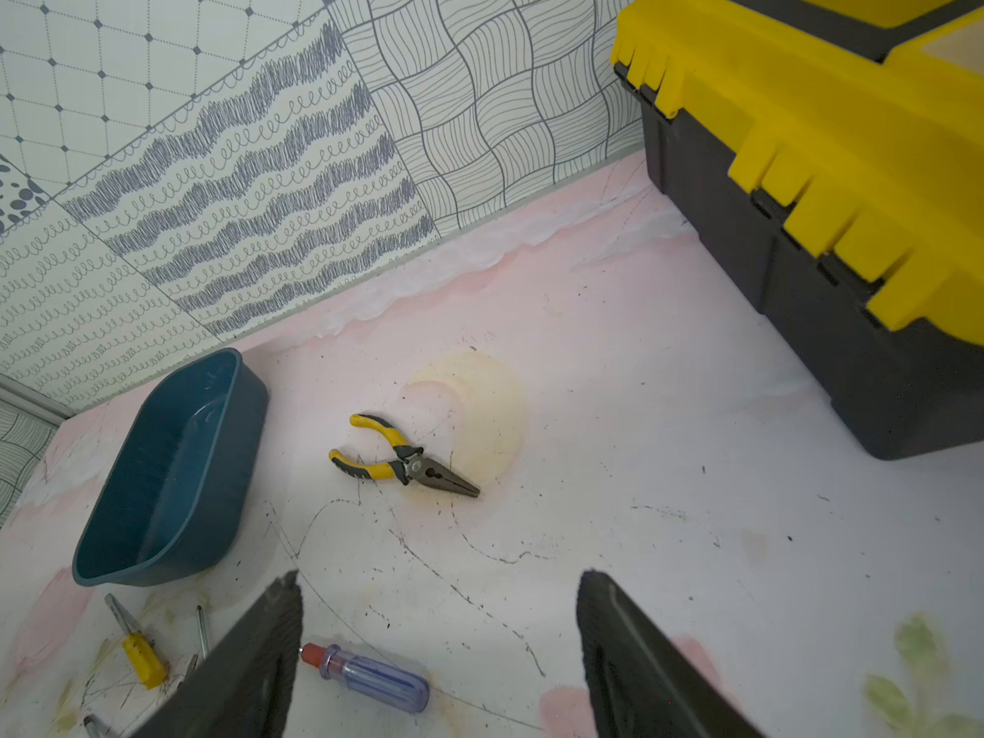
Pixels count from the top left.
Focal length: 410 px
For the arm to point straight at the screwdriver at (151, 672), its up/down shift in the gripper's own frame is 29 centimetres down.
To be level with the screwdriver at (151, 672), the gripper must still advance 14 centimetres.
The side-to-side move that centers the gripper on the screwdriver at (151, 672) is 25 centimetres left.
